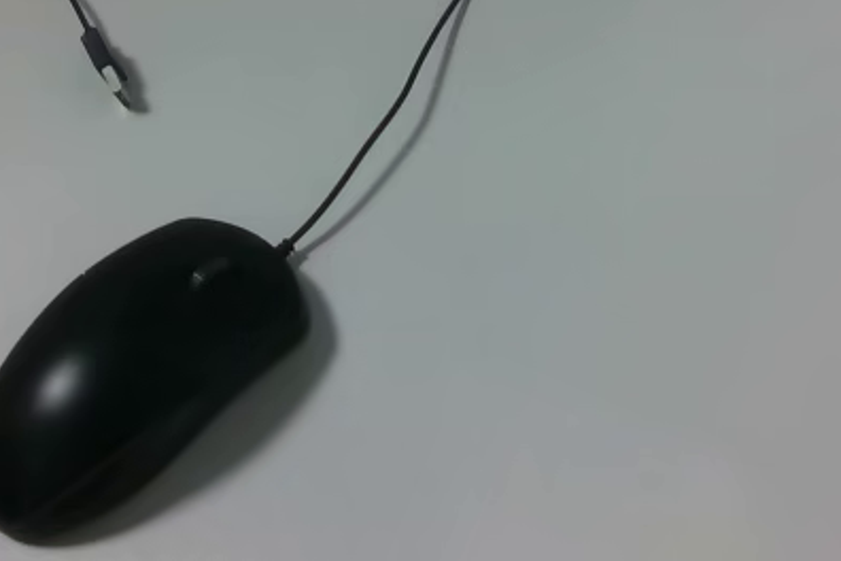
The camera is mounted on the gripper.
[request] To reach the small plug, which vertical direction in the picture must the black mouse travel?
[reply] Up.
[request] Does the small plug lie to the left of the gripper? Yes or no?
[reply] Yes.
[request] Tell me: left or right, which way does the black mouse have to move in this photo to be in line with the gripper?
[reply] Right.
